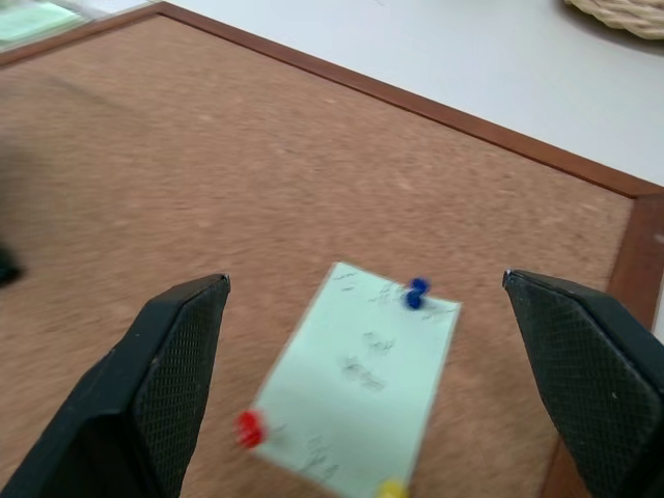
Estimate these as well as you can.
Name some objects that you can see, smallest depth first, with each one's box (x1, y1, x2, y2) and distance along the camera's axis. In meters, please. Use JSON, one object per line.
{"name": "red push pin", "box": [237, 410, 266, 449], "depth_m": 0.112}
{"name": "light green paper note", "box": [255, 262, 461, 498], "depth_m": 0.128}
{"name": "blue push pin", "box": [406, 277, 430, 309], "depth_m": 0.150}
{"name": "brown cork board", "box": [0, 17, 633, 497], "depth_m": 0.201}

